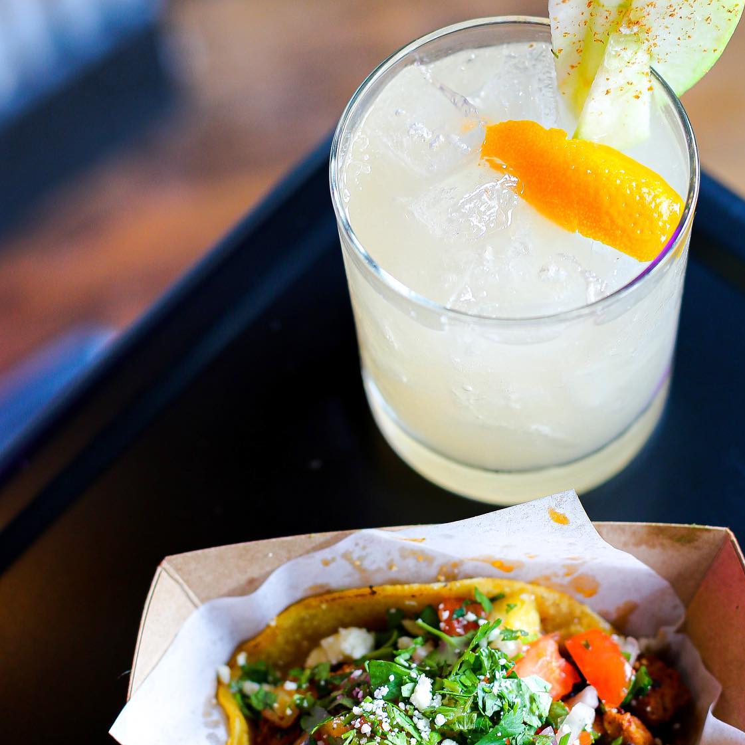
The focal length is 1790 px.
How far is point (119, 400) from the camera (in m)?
0.446
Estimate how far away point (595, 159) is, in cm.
36.4
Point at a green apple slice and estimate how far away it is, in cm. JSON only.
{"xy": [664, 36], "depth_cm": 36.4}
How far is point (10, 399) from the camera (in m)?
0.495
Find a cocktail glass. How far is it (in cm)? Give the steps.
Position in the image: (512, 365)
Endpoints: (426, 36), (553, 492)
Span in the image = √((553 - 426)² + (492 - 36)²) = 473 px
True span ≈ 10.3 cm
Depth = focal length · true span / span in the image = 1790 · 10.3 / 473 = 39.0 cm
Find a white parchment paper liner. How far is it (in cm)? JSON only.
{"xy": [430, 556], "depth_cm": 39.5}
